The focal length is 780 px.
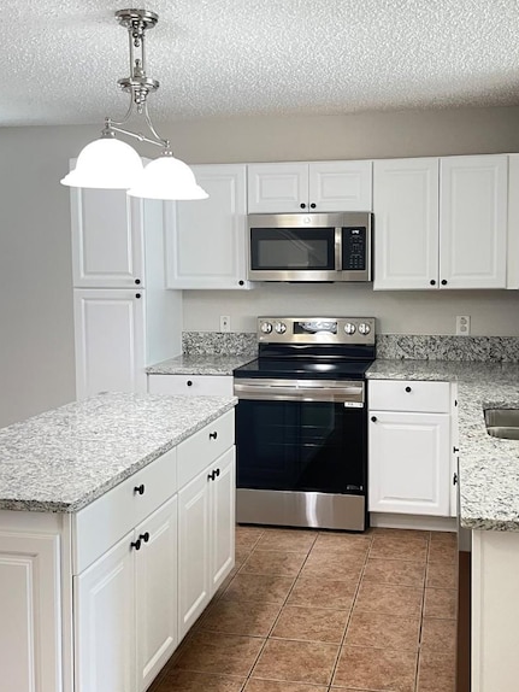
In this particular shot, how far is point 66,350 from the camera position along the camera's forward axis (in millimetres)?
5132

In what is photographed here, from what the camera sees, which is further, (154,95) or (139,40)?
(154,95)

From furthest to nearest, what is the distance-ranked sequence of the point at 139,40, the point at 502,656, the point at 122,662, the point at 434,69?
the point at 434,69, the point at 139,40, the point at 122,662, the point at 502,656

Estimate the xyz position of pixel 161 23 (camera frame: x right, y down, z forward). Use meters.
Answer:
(-0.35, -1.17, 2.81)

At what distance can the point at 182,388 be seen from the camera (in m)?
4.38

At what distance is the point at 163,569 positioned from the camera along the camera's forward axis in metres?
2.53

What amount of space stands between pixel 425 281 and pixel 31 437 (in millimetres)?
2481

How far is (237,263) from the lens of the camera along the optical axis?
15.0 feet

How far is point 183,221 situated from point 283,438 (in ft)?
4.68

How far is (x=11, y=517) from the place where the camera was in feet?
6.35

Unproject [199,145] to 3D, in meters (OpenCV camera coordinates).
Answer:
(-0.37, -1.24, 4.81)

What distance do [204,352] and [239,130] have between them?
1397mm

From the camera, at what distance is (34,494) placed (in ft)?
6.33

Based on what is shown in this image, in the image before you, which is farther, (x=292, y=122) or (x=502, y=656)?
(x=292, y=122)

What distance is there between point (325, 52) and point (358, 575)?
2346mm

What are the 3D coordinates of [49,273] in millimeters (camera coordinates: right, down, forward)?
(-1358, -475, 5112)

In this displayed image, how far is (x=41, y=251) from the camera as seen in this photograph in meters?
5.11

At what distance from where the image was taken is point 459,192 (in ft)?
13.7

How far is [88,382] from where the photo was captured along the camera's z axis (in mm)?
4547

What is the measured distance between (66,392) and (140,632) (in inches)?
118

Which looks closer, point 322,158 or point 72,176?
point 72,176

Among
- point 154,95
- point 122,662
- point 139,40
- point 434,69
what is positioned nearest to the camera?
point 122,662

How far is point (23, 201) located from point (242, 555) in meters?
2.73
